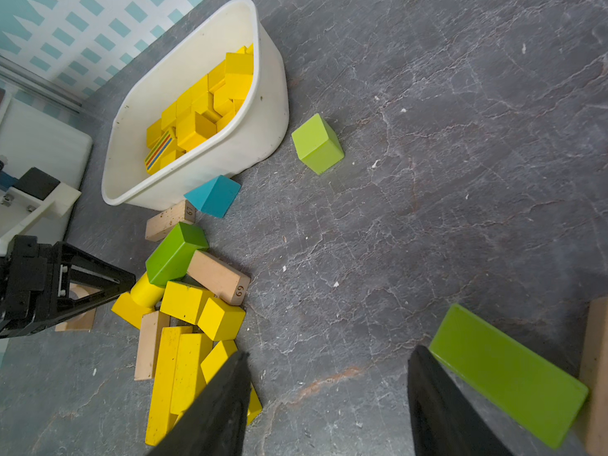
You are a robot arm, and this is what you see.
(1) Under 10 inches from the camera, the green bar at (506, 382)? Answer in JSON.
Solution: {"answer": true}
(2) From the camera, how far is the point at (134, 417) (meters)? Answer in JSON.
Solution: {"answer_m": 0.312}
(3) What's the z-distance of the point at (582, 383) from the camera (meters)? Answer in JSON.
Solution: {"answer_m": 0.111}
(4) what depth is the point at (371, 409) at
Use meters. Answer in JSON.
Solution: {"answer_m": 0.183}
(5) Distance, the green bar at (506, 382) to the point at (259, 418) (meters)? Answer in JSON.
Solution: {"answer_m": 0.178}
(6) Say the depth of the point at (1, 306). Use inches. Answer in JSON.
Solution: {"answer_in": 9.8}
